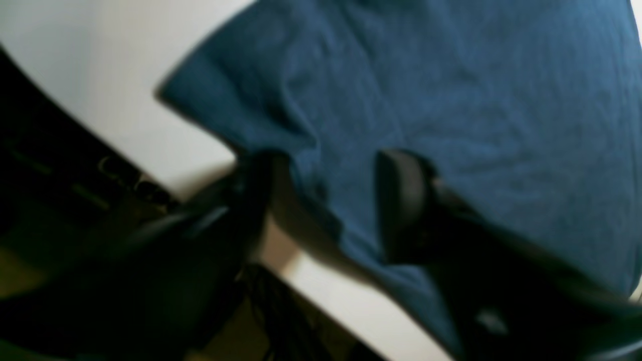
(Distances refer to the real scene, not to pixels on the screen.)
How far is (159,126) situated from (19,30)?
50mm

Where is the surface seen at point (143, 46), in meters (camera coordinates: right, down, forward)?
(-0.069, -0.052, 0.102)

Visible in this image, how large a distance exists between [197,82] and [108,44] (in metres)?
0.033

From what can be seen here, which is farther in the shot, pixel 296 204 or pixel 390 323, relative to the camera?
pixel 390 323

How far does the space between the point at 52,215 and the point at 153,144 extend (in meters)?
0.653

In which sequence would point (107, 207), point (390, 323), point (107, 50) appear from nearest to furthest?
1. point (107, 50)
2. point (390, 323)
3. point (107, 207)

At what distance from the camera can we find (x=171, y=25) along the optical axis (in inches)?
4.12

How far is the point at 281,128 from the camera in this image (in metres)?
0.114

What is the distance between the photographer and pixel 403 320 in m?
0.175

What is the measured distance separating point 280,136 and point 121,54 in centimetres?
6.5

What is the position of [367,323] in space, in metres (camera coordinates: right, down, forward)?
(0.025, 0.085, 0.165)

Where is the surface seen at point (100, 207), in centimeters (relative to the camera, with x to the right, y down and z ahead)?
(-47.4, 5.0, 56.6)

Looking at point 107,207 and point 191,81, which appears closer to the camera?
point 191,81

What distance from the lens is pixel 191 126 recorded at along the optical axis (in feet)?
0.363

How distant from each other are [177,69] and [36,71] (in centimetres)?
4.4

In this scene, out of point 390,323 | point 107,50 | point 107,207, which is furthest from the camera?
point 107,207

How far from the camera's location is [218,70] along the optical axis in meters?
0.104

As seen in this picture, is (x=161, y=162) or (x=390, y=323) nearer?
(x=161, y=162)

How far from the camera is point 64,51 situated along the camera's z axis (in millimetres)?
93

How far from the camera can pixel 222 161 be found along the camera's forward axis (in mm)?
112

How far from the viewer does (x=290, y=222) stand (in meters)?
0.128

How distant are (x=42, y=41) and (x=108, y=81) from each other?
2.1 cm

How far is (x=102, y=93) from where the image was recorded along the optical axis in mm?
100
